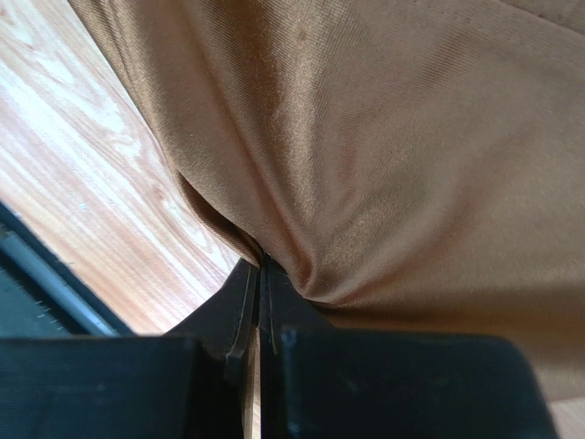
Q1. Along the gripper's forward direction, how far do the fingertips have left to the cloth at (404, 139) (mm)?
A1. About 12 mm along the axis.

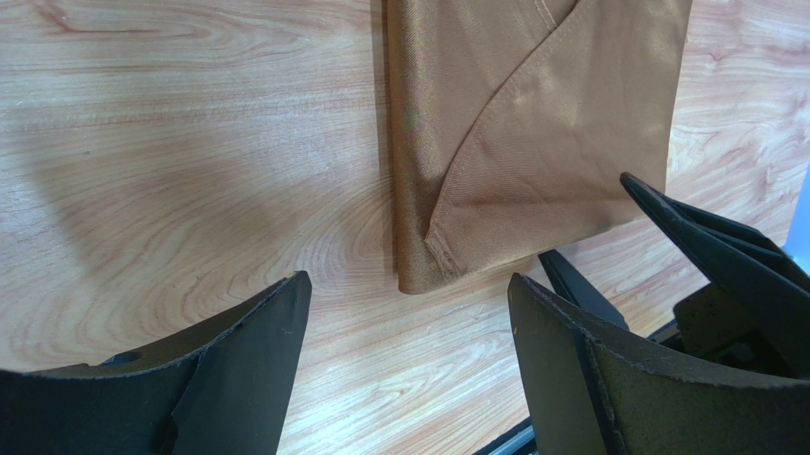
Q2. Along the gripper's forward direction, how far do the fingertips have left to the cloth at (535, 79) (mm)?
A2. About 117 mm along the axis.

